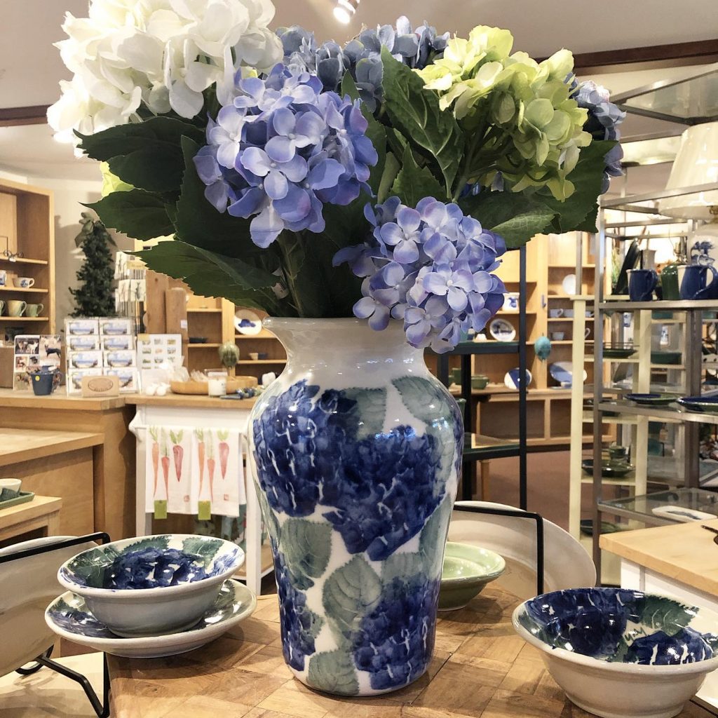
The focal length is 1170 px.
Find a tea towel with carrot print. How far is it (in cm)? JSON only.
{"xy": [217, 472], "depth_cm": 322.3}
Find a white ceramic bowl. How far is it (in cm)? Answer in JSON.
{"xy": [141, 585], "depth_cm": 113.9}
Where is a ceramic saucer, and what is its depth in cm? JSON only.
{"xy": [150, 646], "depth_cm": 104.2}
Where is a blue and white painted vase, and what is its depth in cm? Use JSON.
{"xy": [355, 500], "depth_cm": 96.7}
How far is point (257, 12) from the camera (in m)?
0.903
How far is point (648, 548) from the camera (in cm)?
172.9
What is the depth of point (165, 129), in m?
0.919
